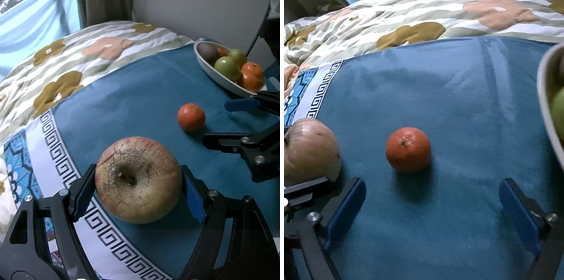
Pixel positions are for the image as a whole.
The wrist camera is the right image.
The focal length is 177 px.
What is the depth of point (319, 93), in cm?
22.9
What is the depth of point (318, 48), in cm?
72.1
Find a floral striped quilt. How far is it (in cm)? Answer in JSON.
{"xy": [459, 12], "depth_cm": 55.0}
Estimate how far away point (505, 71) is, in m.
0.173
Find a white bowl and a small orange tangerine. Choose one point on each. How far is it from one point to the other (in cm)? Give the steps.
White bowl: pixel (544, 108), depth ≈ 10.9 cm
Small orange tangerine: pixel (408, 149), depth ≈ 12.6 cm
Difference across the image ≈ 10.3 cm
Depth difference = 12.6 - 10.9 = 1.7 cm
Straight-line distance = √(difference across the image² + depth difference²) = √(10.3² + 1.7²) = 10.4 cm
